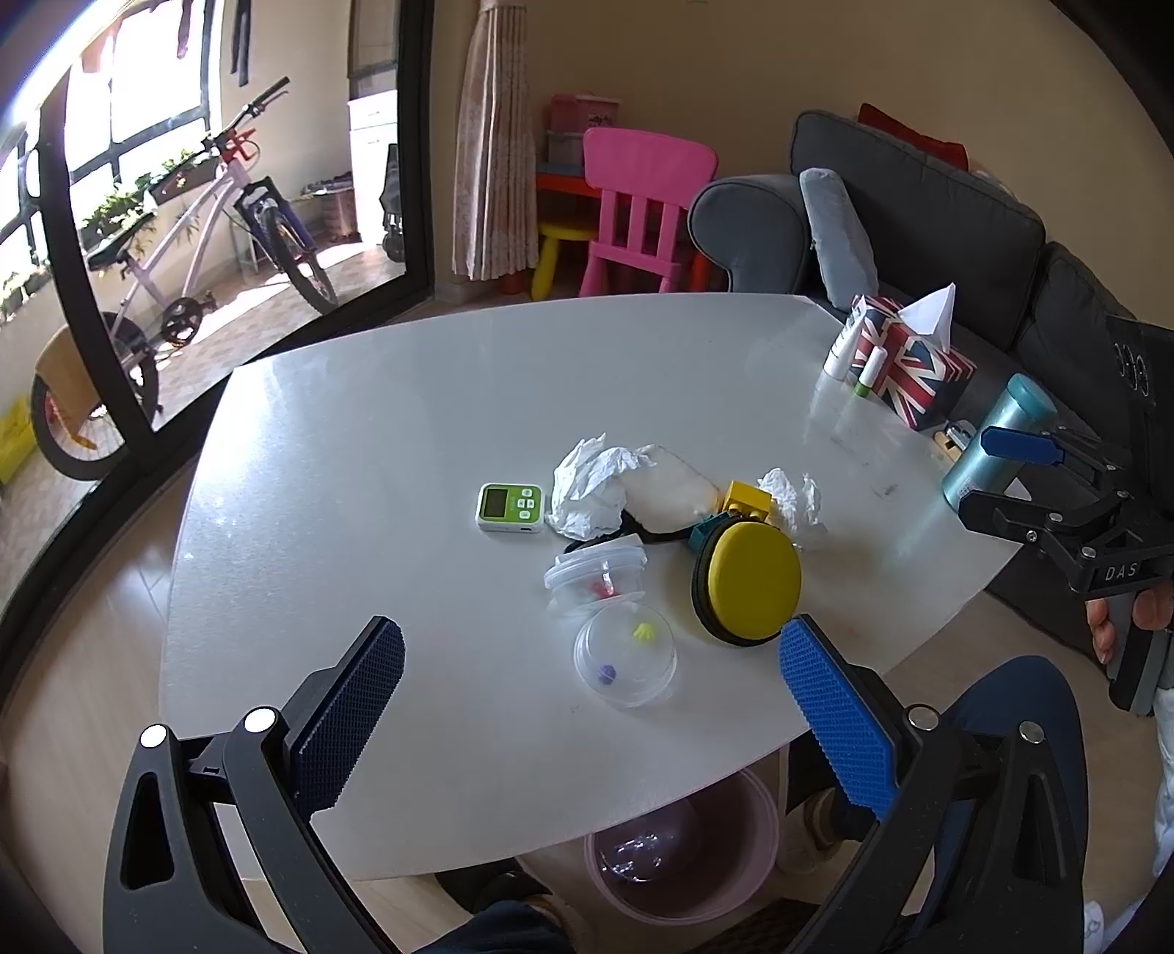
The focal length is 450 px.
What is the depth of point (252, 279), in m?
1.636
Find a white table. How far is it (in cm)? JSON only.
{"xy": [381, 455], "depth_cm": 34.5}
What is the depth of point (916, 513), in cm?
36.0
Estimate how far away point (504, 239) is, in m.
1.242
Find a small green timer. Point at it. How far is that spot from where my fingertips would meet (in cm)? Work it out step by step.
Where the fingertips would meet: at (593, 615), depth ≈ 13.1 cm
Small green timer: at (511, 507), depth ≈ 31.1 cm
Ahead = object depth − fingertip depth = 31.1 − 13.1 = 18.0 cm
Right of the fingertips ≈ -5.7 cm
Down from the fingertips ≈ -2.8 cm
Distance = √(ahead² + right² + down²) = √(18.0² + (-5.7)² + (-2.8)²) = 19.1 cm
